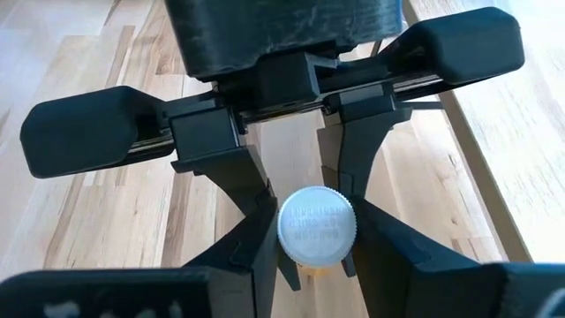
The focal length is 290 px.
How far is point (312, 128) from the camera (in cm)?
32.9
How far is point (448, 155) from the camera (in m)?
0.32
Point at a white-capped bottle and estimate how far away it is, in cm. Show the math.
Location: (315, 223)
Edges: (316, 268), (318, 186)
Size in pixels = sqrt((318 - 316)^2 + (268 - 186)^2) = 82 px
Actual size ≈ 2.6 cm
Depth = focal length * actual size / size in pixels = 290 * 2.6 / 82 = 9.2 cm
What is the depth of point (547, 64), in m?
0.18
